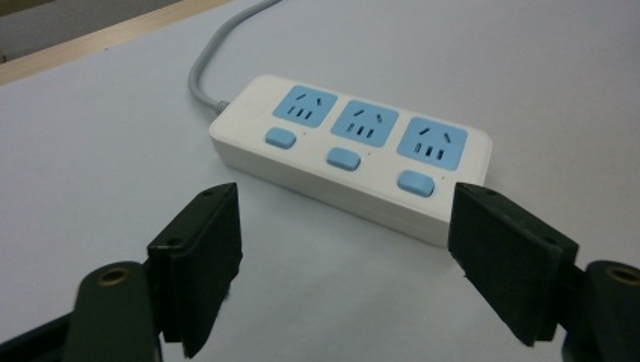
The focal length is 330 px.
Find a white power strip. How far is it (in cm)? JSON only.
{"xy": [379, 159], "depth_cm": 18.7}
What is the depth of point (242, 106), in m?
0.221
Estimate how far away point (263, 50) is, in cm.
31.6
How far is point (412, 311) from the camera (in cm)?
16.7
